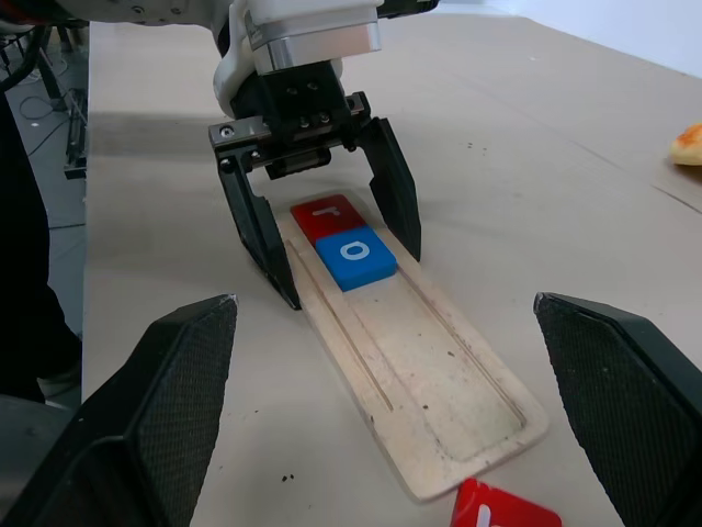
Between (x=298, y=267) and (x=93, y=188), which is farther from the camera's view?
(x=93, y=188)

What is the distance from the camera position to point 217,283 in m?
0.205

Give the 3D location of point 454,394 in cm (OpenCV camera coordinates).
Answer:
(4.1, 5.0, 16.2)

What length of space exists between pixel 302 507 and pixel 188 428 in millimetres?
77

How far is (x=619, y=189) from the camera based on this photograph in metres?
0.306

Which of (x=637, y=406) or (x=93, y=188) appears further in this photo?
(x=93, y=188)

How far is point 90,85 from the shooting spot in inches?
15.75

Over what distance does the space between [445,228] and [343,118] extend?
0.088 meters

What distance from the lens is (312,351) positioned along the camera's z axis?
178mm

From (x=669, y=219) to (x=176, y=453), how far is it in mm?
324

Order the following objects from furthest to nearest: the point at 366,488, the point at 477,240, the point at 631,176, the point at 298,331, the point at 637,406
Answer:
the point at 631,176, the point at 477,240, the point at 298,331, the point at 366,488, the point at 637,406

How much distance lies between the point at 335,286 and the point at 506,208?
13.5cm

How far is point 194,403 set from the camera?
0.074m

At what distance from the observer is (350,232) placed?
8.85 inches

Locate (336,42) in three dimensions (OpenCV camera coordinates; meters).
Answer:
(-0.003, -0.073, 0.143)

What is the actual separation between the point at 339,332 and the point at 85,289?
122 mm

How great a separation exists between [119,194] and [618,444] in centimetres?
27.3

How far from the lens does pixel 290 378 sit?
0.549 ft

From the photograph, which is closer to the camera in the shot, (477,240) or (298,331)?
(298,331)

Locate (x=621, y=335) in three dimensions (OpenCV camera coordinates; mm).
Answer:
(47, 12, 73)

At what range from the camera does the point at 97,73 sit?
1.392 feet

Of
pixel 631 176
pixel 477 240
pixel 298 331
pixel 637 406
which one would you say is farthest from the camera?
pixel 631 176

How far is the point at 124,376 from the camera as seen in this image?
0.064m
